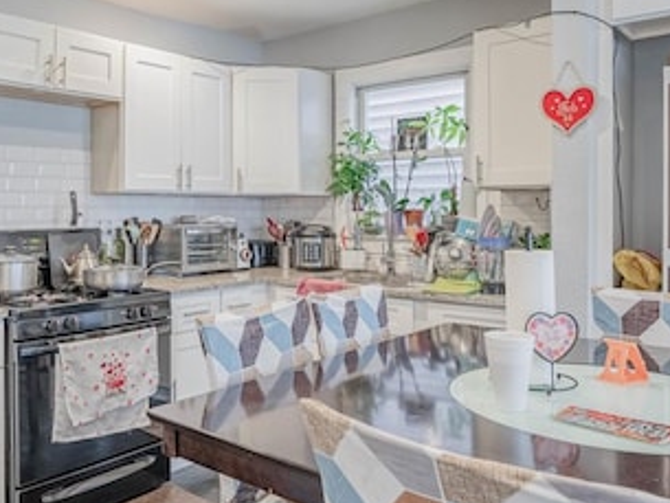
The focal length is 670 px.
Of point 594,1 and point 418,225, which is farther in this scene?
point 418,225

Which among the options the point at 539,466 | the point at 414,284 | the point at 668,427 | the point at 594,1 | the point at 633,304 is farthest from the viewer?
the point at 414,284

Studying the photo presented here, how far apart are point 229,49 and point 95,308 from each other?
221 cm

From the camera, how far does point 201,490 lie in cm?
303

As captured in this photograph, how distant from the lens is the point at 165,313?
9.97ft

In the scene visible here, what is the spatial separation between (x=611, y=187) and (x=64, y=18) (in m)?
2.70

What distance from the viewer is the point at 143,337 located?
2875mm

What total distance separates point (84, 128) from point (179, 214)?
31.7 inches

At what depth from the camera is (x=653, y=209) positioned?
3282 mm

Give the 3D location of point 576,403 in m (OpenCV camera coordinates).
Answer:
(0.48, 0.31, 1.52)

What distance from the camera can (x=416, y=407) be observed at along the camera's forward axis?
1456mm

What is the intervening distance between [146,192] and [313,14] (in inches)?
58.5

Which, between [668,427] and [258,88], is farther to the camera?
[258,88]

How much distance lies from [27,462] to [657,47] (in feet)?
10.5

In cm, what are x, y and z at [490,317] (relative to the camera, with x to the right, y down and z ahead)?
(66, 28, 314)

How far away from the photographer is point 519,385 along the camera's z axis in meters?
1.44

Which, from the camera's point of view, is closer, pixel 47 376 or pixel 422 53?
pixel 47 376

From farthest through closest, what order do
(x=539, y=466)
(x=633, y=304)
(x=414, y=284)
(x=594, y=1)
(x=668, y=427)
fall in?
(x=414, y=284) > (x=594, y=1) > (x=633, y=304) > (x=668, y=427) > (x=539, y=466)

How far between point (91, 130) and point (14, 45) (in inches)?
30.1

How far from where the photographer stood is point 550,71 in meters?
3.21

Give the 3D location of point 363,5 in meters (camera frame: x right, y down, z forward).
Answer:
(0.15, -1.41, 3.84)

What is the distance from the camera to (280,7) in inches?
149

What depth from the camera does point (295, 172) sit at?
4.00m
